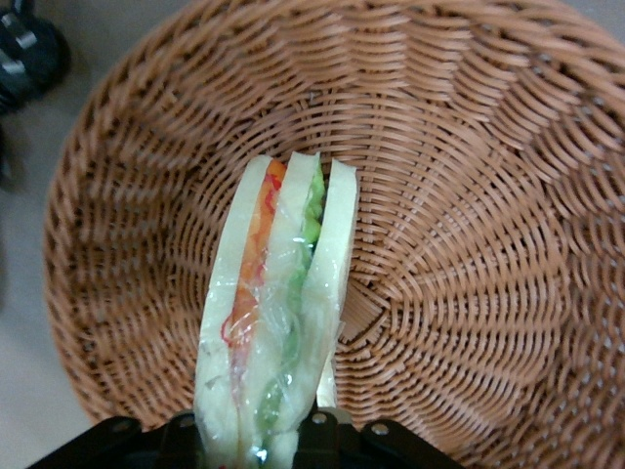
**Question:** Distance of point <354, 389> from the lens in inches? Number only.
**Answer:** 8.5

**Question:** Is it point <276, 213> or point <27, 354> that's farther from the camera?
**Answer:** point <27, 354>

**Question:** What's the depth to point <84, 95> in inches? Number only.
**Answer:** 8.3

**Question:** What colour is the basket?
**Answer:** Reddish brown

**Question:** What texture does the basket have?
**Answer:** It has a woven wicker texture.

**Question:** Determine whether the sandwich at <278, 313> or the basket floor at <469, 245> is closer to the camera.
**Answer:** sandwich

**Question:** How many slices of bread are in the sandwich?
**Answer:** There are three slices of bread.

